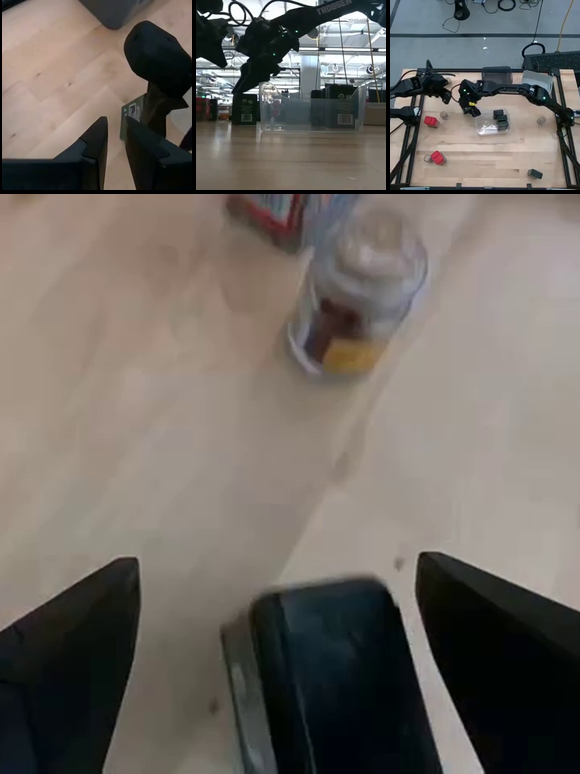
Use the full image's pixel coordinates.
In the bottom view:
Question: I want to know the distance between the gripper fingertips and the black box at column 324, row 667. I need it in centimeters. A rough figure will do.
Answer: 2 centimeters

